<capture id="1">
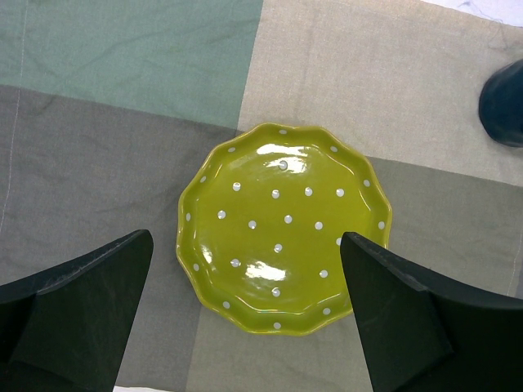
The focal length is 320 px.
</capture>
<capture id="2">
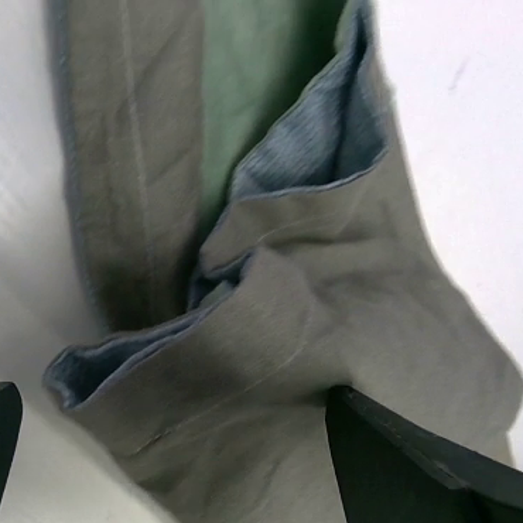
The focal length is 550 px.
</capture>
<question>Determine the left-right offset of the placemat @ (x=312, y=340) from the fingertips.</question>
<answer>Right: 3.8cm</answer>
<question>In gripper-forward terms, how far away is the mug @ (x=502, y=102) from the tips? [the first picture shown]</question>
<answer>16.7cm</answer>
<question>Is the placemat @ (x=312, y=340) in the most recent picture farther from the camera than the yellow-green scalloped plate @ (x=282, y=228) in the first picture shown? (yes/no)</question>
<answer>No</answer>
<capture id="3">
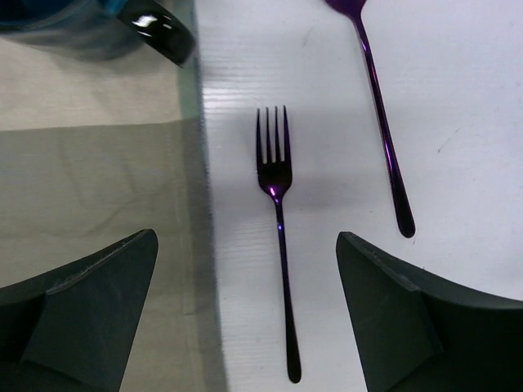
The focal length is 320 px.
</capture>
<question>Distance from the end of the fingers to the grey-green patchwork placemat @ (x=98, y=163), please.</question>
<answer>11.3cm</answer>
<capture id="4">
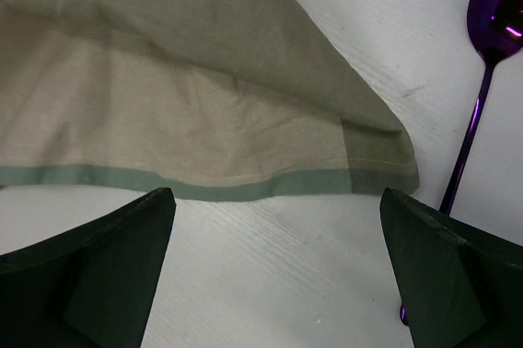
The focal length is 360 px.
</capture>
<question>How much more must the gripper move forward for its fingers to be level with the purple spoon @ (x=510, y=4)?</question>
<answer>8.8cm</answer>
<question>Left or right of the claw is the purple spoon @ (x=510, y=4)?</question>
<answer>Right</answer>
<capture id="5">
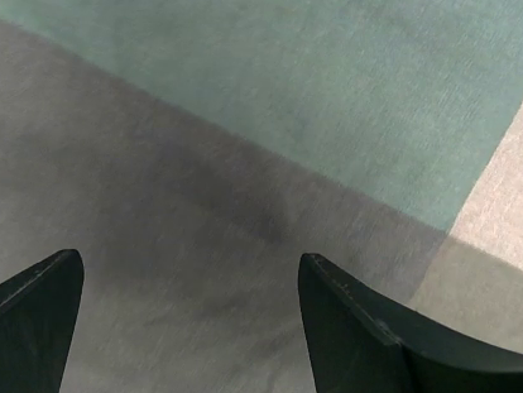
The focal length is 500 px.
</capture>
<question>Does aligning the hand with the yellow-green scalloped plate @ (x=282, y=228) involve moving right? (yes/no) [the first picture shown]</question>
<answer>Yes</answer>
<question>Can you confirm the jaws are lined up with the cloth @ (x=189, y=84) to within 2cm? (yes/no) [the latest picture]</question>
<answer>No</answer>
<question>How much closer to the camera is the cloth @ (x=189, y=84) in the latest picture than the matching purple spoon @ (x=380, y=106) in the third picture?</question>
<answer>6.0cm</answer>
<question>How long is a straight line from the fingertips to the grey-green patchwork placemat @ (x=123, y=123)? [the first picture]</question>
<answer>19.9cm</answer>
